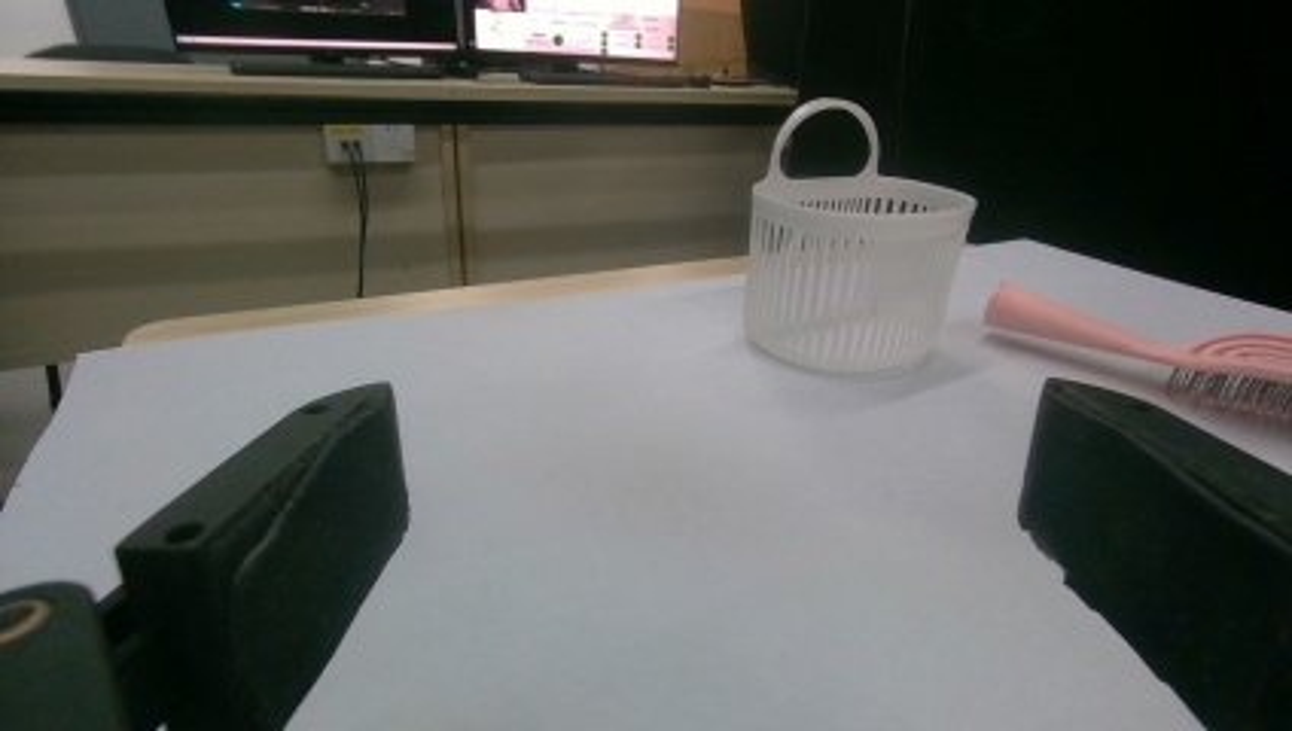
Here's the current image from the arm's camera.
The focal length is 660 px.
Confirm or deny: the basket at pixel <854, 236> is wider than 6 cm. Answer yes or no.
yes
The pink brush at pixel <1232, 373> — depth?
Depth: 35 cm.
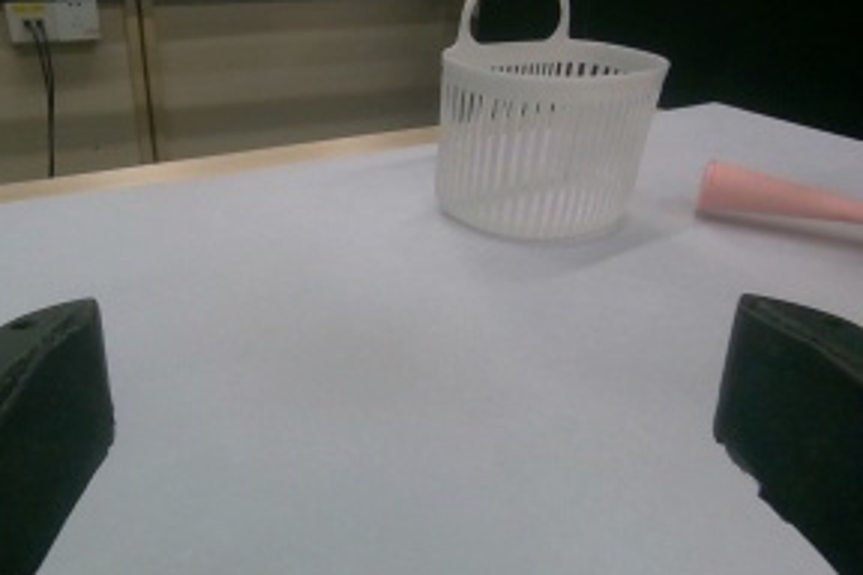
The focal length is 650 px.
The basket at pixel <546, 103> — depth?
Depth: 33 cm.
